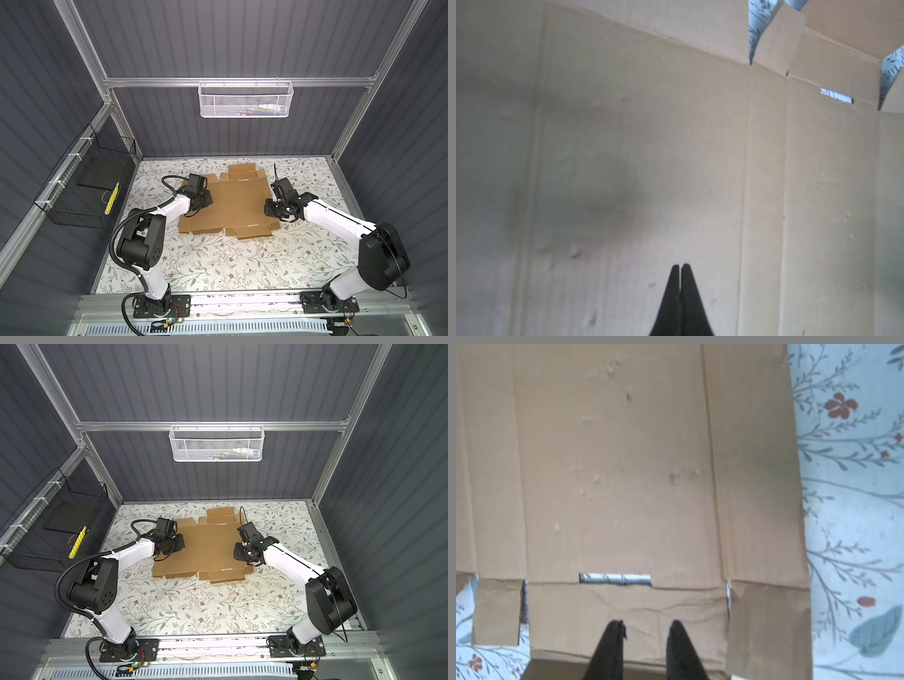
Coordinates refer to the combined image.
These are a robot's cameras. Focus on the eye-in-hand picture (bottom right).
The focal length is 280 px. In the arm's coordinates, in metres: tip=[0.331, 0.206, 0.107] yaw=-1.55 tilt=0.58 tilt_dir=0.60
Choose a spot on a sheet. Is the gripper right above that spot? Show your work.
Sheet: at (606, 428)
Where the gripper would land: (690, 559)
Error right in the image: about -0.060 m
Error up in the image: about 0.085 m
Image right, in the arm's axes = (cos(yaw), sin(yaw)) = (cos(-1.55), sin(-1.55)) = (0.021, -1.000)
Image up, in the arm's axes = (-sin(yaw), cos(yaw)) = (1.000, 0.021)
Move = error right * image right + error up * image up = -0.060 * (0.021, -1.000) + 0.085 * (1.000, 0.021) = (0.084, 0.062) m
Target = tip + move = (0.331, 0.206) + (0.084, 0.062) = (0.415, 0.268) m
Distance to move = sqrt(0.084^2 + 0.062^2) = 0.104 m
Lined up (within 0.02 m)? 0.104 >= 0.02, so no
